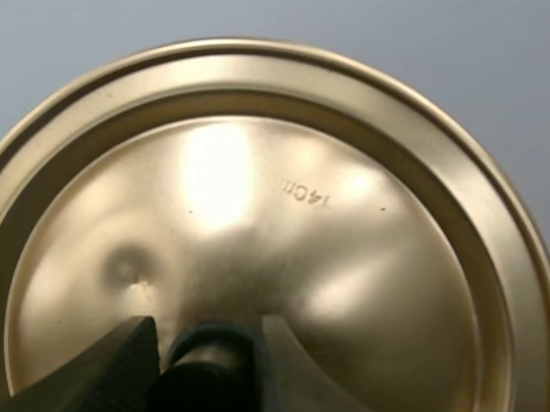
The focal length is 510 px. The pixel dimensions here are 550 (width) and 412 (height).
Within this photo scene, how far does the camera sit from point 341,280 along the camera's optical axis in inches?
5.53

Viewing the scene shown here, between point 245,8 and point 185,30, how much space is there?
0.05 m

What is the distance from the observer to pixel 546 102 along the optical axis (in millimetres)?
392

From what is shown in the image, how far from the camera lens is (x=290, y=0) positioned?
375mm

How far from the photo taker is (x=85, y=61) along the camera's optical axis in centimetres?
41.9

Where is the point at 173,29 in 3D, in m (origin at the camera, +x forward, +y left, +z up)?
(0.396, 0.080, 0.139)

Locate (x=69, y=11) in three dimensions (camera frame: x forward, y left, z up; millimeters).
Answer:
(398, 164, 156)

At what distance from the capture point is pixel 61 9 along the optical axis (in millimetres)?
398

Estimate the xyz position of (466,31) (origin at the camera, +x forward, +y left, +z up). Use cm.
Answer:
(37.2, -13.9, 12.7)

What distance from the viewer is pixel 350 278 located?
140 millimetres

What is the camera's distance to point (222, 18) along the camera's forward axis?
388 mm

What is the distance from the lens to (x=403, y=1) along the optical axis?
1.201ft

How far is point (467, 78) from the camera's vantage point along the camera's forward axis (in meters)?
0.39

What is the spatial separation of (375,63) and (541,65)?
0.398 ft
